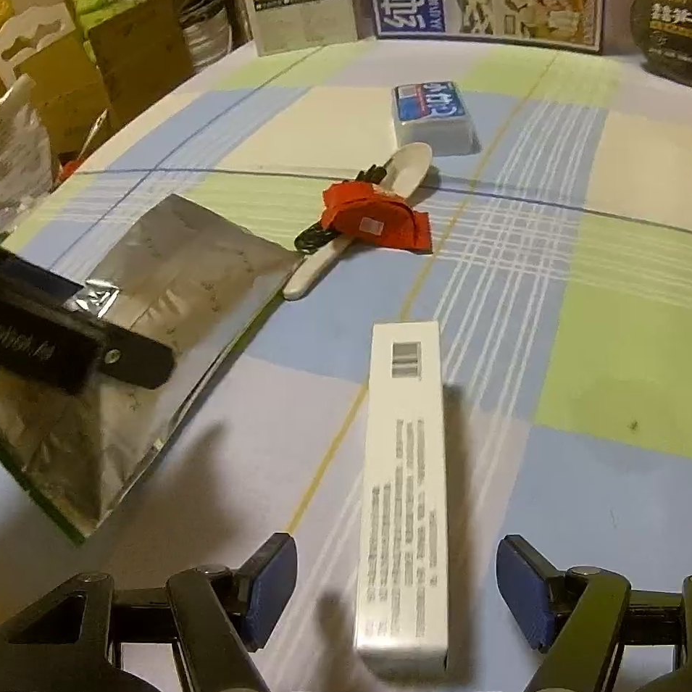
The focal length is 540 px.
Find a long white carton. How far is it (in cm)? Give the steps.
Pixel: (404, 487)
Opposite edges: (362, 493), (448, 498)
Span in the image = sqrt((448 - 362)**2 + (498 - 493)**2) = 86 px
Actual span ~ 2.6 cm
Depth = focal length * actual span / span in the image = 540 * 2.6 / 86 = 16.3 cm
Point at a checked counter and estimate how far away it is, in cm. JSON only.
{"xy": [600, 291], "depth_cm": 26.5}
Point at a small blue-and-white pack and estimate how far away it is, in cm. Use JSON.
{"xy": [435, 106], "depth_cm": 34.9}
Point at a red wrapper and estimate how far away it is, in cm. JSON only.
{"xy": [372, 215], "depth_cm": 29.1}
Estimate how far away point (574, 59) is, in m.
0.480
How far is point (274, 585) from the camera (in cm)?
11.4
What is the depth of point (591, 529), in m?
0.190
